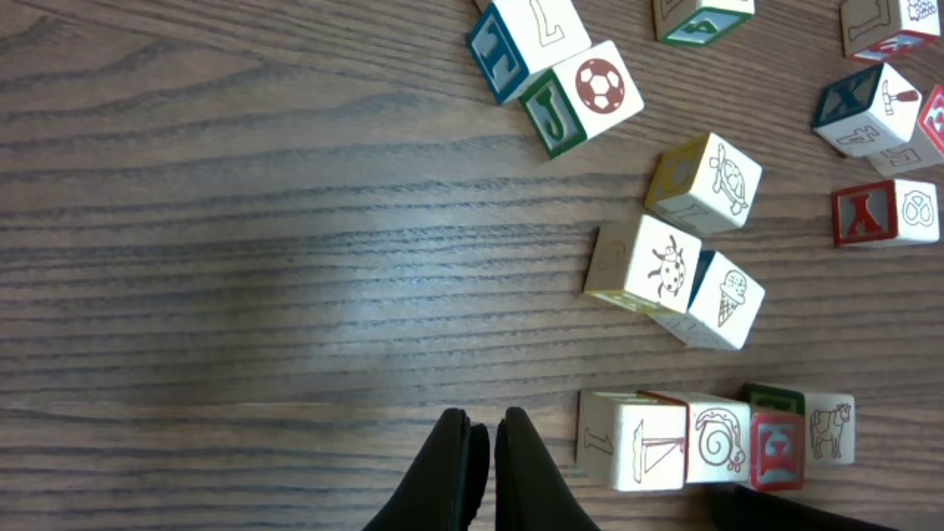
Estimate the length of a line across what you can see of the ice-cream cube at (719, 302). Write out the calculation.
Physical size ≈ 3.8 cm
Edges: (688, 342), (744, 271)
Size in pixels = sqrt((744 - 688)^2 + (342 - 271)^2) = 90 px
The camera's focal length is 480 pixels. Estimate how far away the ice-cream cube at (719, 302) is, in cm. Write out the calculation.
Distance = focal length * physical size / size in pixels = 480 * 3.8 / 90 = 20.3 cm
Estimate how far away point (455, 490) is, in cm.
6.4
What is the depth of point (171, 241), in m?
0.156
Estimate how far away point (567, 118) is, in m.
0.180
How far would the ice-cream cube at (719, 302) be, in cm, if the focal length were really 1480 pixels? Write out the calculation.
Distance = focal length * physical size / size in pixels = 1480 * 3.8 / 90 = 62.5 cm
